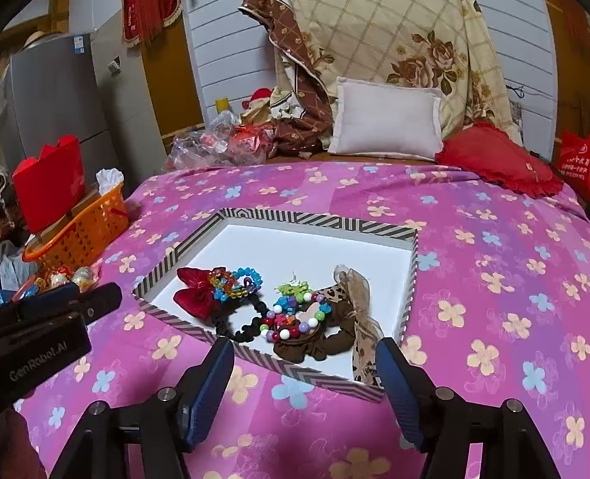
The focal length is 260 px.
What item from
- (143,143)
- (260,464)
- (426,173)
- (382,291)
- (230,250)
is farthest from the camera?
(143,143)

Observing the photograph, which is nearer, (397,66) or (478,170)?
(478,170)

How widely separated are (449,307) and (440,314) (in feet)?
0.059

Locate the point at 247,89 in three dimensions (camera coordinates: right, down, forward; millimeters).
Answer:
(-225, -723, 1071)

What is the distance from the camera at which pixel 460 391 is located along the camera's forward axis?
16.4 cm

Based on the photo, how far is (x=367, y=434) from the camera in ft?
0.508

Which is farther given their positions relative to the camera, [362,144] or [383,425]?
[362,144]

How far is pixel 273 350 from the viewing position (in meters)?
0.231

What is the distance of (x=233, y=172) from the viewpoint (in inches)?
29.97

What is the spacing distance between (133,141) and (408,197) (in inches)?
66.37

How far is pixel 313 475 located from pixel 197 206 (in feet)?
1.886

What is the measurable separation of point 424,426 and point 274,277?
282 mm

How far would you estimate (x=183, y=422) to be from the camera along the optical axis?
60 millimetres

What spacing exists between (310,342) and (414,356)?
0.102 meters

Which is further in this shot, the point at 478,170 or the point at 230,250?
the point at 478,170

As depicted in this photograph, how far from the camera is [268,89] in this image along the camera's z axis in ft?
3.373

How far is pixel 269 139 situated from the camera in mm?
928

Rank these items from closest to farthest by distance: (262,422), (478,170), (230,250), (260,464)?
(260,464), (262,422), (230,250), (478,170)

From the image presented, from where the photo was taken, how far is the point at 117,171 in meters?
0.549

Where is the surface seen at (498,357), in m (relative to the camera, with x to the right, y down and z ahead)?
(0.206, 0.110, 0.180)

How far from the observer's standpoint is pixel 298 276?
32.3cm

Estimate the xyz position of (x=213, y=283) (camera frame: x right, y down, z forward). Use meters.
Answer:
(-0.100, 0.052, 0.302)
